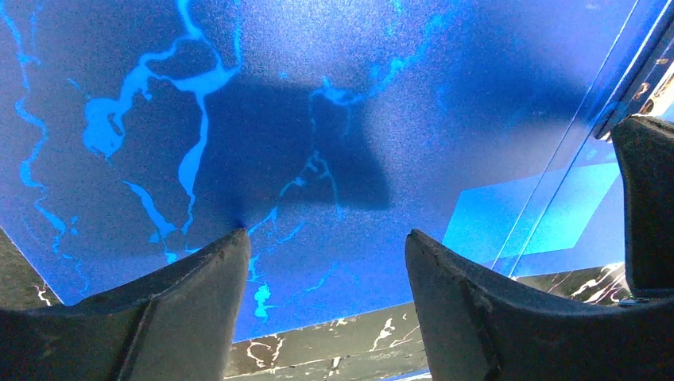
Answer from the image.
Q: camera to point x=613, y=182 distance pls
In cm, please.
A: 20.7
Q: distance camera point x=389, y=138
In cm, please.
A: 13.8
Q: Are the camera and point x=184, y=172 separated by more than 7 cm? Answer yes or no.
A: yes
